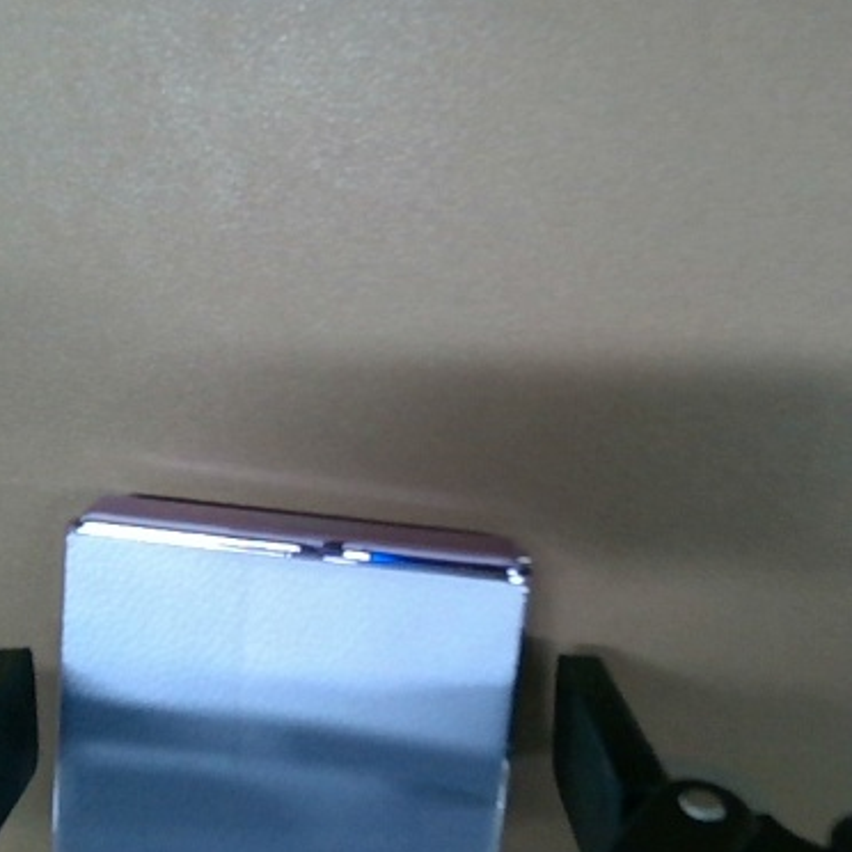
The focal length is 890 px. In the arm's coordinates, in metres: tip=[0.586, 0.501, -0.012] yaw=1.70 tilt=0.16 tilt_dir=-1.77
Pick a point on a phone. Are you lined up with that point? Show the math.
Phone: pixel (289, 683)
Going straight down, the gripper lands at: (304, 676)
Gap right in the image ≈ 0.002 m
Gap up in the image ≈ 0.010 m
Image right, in the arm's axes = (cos(yaw), sin(yaw)) = (cos(1.70), sin(1.70)) = (-0.129, 0.992)
Image up, in the arm's axes = (-sin(yaw), cos(yaw)) = (-0.992, -0.129)
Move = gap right * image right + gap up * image up = 0.002 * (-0.129, 0.992) + 0.010 * (-0.992, -0.129) = (-0.010, 0.001) m
Goal = tip + move = (0.586, 0.501) + (-0.010, 0.001) = (0.576, 0.502) m
Length of the move = sqrt((-0.010)^2 + 0.001^2) = 0.010 m
Lined up (within 0.02 m)? 0.010 < 0.02, so yes
